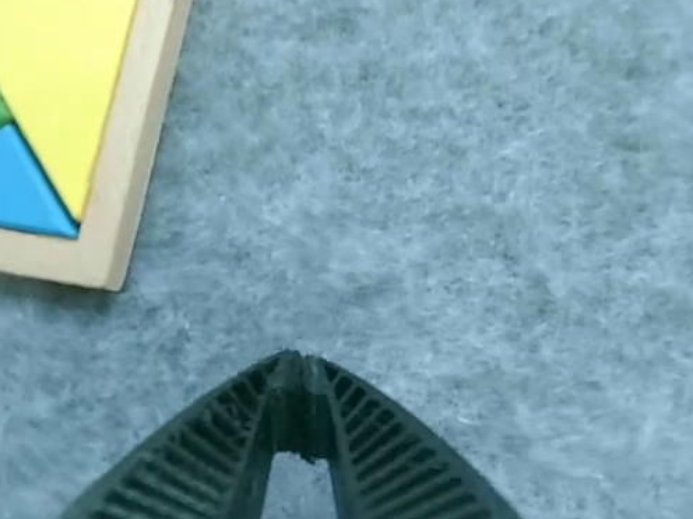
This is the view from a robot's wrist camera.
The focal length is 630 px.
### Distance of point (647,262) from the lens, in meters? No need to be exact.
Approximately 0.14 m.

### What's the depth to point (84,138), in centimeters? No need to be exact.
It's about 15 cm away.

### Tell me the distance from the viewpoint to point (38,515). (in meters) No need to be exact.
About 0.14 m from the camera.

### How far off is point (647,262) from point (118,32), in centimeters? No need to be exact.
Straight line: 13 cm.

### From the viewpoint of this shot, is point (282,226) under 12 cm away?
No.

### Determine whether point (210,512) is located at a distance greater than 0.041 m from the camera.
Yes.

